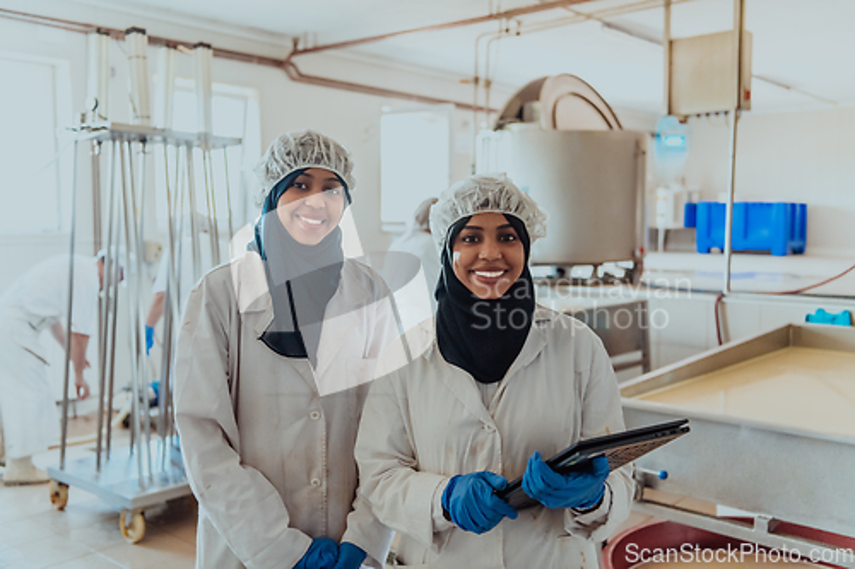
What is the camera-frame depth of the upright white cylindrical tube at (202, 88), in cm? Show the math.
Edges: (202, 42), (202, 132)
Physical size across the view ~ 28.1 cm
Size in pixels = 132 - 42 = 90 px
Focal length ~ 710 px
Depth = focal length * physical size / size in pixels = 710 * 28.1 / 90 = 221.7 cm
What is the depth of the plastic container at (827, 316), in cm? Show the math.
Edges: (806, 315), (851, 318)
Physical size across the view ~ 16.4 cm
Size in pixels = sqrt((851 - 806)**2 + (318 - 315)**2) = 45 px
Depth = focal length * physical size / size in pixels = 710 * 16.4 / 45 = 258.8 cm
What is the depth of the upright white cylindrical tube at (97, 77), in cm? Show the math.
Edges: (99, 32), (97, 121)
Physical size across the view ~ 26.9 cm
Size in pixels = sqrt((99 - 97)**2 + (121 - 32)**2) = 89 px
Depth = focal length * physical size / size in pixels = 710 * 26.9 / 89 = 214.6 cm
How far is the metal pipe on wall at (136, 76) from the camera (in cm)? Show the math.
Edges: (135, 27), (140, 124)
Physical size across the view ~ 30.4 cm
Size in pixels = sqrt((140 - 135)**2 + (124 - 27)**2) = 97 px
Depth = focal length * physical size / size in pixels = 710 * 30.4 / 97 = 222.5 cm
